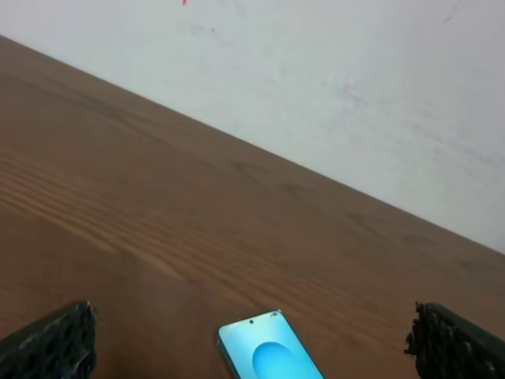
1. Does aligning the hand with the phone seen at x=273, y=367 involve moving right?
Yes.
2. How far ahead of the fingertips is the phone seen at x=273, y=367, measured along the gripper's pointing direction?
115 mm.
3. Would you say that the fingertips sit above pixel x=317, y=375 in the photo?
Yes.
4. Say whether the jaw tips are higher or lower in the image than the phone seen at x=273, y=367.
Higher.
